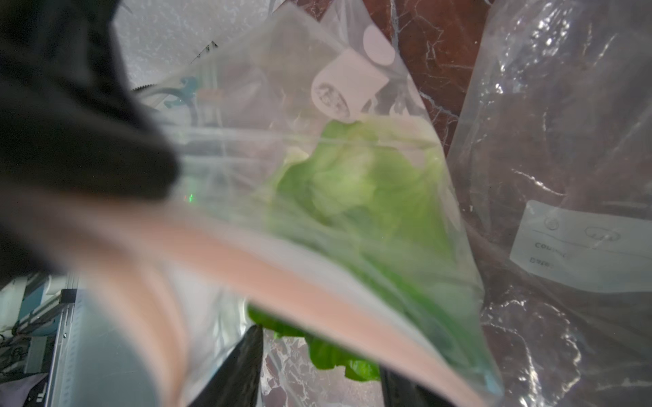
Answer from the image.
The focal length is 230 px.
Input: How much distance separates the camera from the spot at pixel x=486, y=258?
Output: About 7.3 in.
Input: Between the spot at pixel x=549, y=55 and the spot at pixel x=402, y=38, how far is it?
Output: About 5.5 in.
Input: Between the spot at pixel x=128, y=385 and the spot at pixel x=402, y=38, which is further from where the shot was taken?
Output: The spot at pixel x=128, y=385.
Input: Of the spot at pixel x=549, y=55 and the spot at pixel x=569, y=192, which sits deeper in the scene?
Output: The spot at pixel x=549, y=55.
Input: Estimate how far from the lens the spot at pixel x=491, y=131 is.
Output: About 8.0 in.
Input: Can you estimate how far the spot at pixel x=128, y=385 is from the spot at pixel x=486, y=258?
Output: About 20.7 in.
Input: If I'm looking through this camera, how far away is the spot at pixel x=548, y=82?
Output: About 7.6 in.
